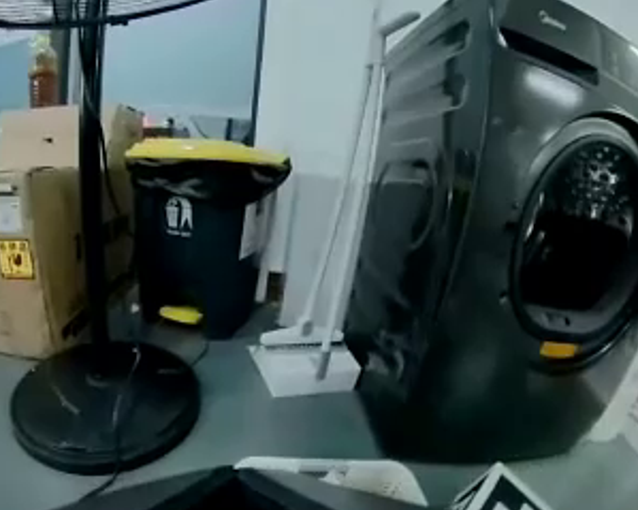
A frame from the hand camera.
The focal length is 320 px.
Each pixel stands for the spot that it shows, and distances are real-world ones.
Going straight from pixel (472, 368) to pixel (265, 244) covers 30.5 inches.
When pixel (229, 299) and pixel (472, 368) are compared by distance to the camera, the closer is pixel (472, 368).
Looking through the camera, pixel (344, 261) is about 28.0 inches away.
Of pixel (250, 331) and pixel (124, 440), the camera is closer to pixel (124, 440).
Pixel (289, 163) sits 41.2 inches from the camera.
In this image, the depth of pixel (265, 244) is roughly 44.2 inches.
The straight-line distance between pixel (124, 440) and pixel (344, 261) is 22.2 inches.
